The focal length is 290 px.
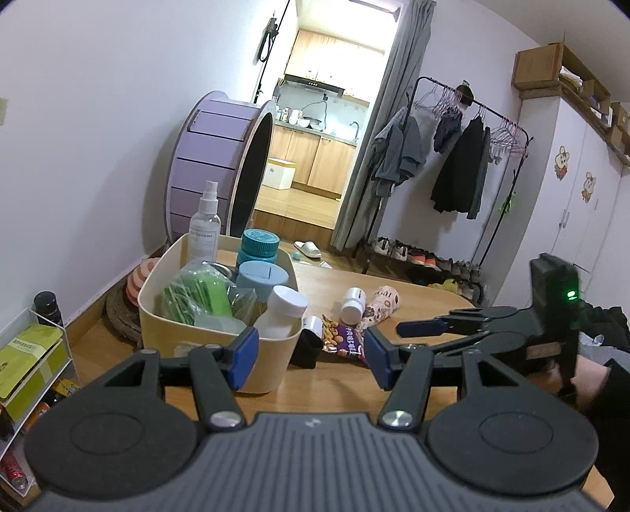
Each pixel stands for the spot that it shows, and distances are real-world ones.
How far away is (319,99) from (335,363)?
4020 millimetres

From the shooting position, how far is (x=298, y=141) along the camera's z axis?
133.45 inches

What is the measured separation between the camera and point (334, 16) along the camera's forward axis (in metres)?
2.476

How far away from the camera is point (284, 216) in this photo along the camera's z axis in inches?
87.90

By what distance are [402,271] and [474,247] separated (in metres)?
0.703

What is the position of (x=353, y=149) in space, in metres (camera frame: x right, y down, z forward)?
(0.505, -1.394, 3.375)

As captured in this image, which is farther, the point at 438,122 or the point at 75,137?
the point at 438,122

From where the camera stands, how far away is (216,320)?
0.223 metres

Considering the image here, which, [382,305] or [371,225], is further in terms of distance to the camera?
[371,225]

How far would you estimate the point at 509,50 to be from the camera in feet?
5.230

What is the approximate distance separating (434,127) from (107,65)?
205.6 cm

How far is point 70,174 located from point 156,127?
1.605 feet

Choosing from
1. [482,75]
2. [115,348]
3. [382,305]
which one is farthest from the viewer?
[482,75]

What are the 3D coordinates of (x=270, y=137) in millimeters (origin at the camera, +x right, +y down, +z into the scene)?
(-239, -724, 1562)

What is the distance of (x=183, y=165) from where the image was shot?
987 mm

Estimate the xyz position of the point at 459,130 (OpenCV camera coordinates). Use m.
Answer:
(0.952, -0.861, 1.591)

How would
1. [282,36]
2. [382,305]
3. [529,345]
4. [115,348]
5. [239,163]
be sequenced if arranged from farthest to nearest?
[282,36] → [239,163] → [115,348] → [382,305] → [529,345]

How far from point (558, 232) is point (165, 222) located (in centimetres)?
259.6

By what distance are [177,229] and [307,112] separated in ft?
10.374

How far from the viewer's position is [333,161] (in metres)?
3.431

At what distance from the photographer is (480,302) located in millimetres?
2032

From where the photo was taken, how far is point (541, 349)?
0.605ft

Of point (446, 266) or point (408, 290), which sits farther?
point (446, 266)
